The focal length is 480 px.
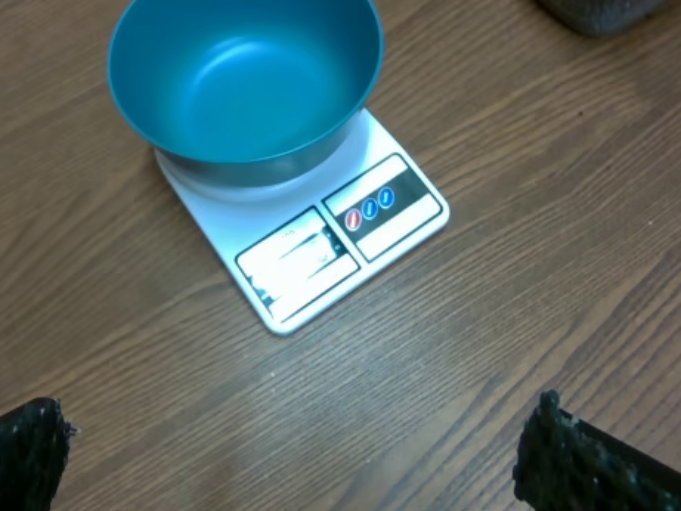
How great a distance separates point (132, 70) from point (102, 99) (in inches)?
4.77

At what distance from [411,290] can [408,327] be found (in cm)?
2.6

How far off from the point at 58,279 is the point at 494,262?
1.030 ft

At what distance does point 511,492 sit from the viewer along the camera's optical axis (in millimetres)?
293

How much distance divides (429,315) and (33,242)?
29.7cm

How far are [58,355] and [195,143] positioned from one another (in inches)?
6.91

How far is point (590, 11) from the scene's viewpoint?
394 millimetres

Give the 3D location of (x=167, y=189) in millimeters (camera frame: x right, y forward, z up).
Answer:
(-134, 363, 51)

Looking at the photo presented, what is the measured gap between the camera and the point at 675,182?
371 millimetres

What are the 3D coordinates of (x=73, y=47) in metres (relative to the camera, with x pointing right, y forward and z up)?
(-0.243, 0.414, 0.189)

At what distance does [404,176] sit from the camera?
0.347m

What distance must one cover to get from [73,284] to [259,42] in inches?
8.93

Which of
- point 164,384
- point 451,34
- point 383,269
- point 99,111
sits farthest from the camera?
point 451,34

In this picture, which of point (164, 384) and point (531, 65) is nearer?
point (164, 384)

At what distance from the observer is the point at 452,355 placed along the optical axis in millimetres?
322

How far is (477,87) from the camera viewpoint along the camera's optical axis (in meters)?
0.400

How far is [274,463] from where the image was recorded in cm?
29.5

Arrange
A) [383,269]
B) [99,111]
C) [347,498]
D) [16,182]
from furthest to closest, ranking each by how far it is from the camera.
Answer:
[99,111] > [16,182] > [383,269] > [347,498]

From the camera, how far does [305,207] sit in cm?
33.4

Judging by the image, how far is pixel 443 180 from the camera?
369 mm

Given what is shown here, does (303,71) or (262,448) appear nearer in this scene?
(262,448)

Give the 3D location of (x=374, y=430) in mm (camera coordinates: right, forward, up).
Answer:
(21, 303, -110)
